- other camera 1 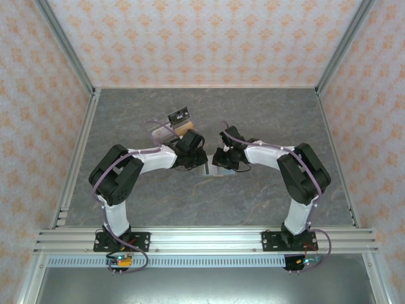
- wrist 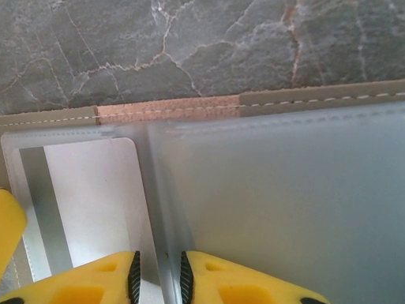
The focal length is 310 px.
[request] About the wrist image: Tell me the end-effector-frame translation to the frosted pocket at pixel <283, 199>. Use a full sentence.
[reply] The move that takes the tool tip to the frosted pocket at pixel <283, 199>, in its own frame, is 3.0 cm to the right, 2.8 cm up and 0.7 cm back.
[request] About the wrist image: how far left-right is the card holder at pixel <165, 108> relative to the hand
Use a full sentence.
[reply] To be in line with the card holder at pixel <165, 108>, the fingertips should slide 0.1 cm to the right.
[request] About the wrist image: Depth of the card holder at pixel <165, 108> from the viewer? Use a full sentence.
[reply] In camera coordinates, the card holder at pixel <165, 108> has a depth of 8.8 cm.
